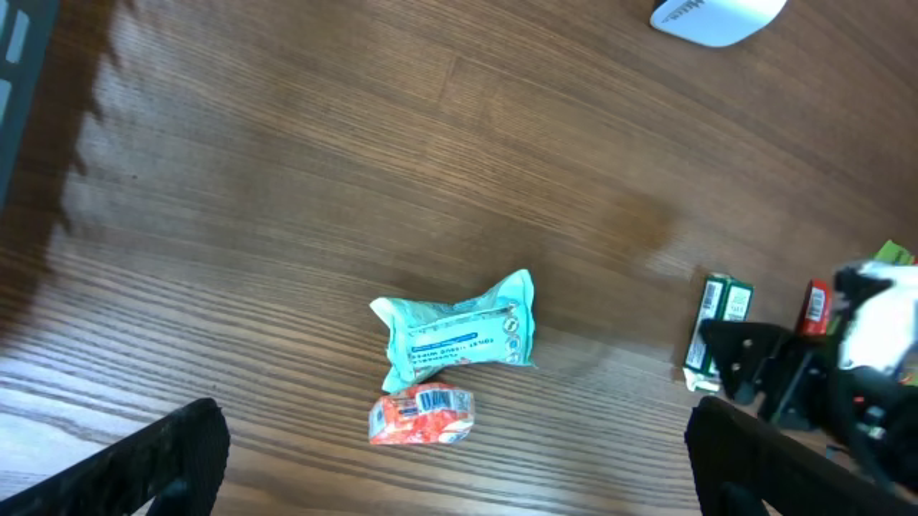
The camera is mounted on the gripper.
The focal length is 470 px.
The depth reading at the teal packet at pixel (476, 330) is 33.6 centimeters.
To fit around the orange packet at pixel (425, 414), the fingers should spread 4.1 centimeters.
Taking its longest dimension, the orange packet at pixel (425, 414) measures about 7.3 centimeters.
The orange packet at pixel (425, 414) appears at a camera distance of 33.0 centimeters.
